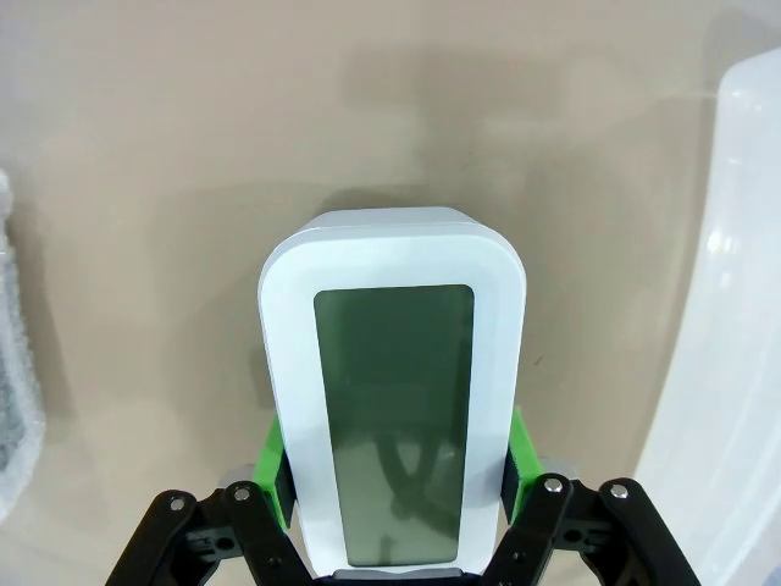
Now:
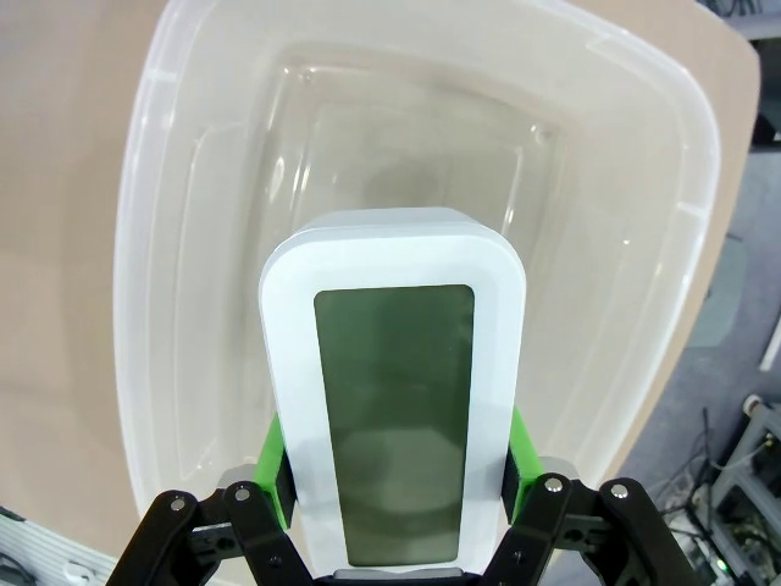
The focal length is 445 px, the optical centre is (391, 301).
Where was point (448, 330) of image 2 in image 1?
moved
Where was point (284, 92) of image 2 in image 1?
[716, 119]
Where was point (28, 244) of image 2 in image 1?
hidden
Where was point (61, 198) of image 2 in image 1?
hidden
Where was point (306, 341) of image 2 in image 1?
moved
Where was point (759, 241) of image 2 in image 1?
out of view
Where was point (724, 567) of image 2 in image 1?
out of view
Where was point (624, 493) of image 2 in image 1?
on the gripper
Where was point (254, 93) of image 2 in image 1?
[691, 118]
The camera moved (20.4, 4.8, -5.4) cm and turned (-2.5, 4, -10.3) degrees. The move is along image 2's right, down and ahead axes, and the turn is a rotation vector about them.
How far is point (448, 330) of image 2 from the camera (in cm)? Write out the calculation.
Same point in image 1: it moved, so can't triangulate
Estimated depth ≈ 10.3 cm
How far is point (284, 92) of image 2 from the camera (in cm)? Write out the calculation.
Same point in image 1: (716, 119)
Lens distortion: too large to triangulate
Estimated depth ≈ 21.1 cm
